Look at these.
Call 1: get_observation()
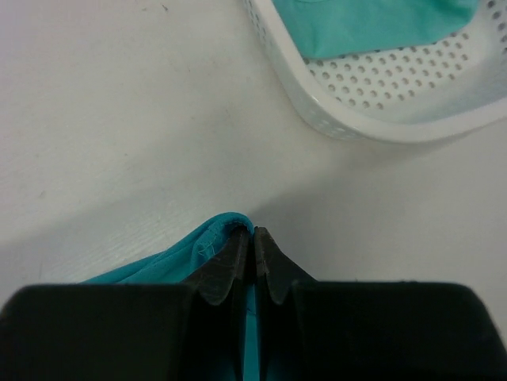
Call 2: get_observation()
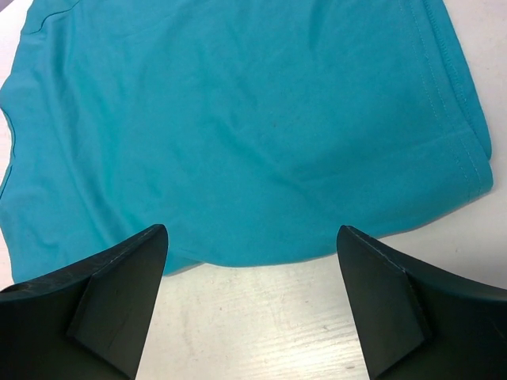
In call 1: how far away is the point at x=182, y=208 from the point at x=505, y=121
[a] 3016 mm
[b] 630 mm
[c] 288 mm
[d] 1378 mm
c

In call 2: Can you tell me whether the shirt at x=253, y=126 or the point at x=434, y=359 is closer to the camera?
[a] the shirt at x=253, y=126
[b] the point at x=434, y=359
b

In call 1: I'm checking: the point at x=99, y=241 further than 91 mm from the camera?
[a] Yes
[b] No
a

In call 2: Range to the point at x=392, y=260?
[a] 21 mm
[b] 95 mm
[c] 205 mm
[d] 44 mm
b

